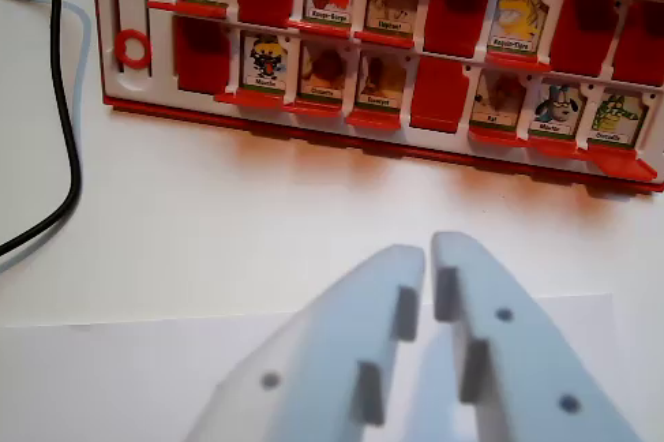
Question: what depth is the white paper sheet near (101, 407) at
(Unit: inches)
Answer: ~8.2 inches.

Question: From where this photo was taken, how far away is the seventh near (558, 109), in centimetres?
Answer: ~24.5 centimetres.

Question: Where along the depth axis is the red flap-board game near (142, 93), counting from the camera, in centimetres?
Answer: ~26.2 centimetres.

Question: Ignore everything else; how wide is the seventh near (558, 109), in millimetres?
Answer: ~22 millimetres.

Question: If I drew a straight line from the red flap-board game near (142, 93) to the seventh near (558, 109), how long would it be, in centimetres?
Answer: ~22.5 centimetres.

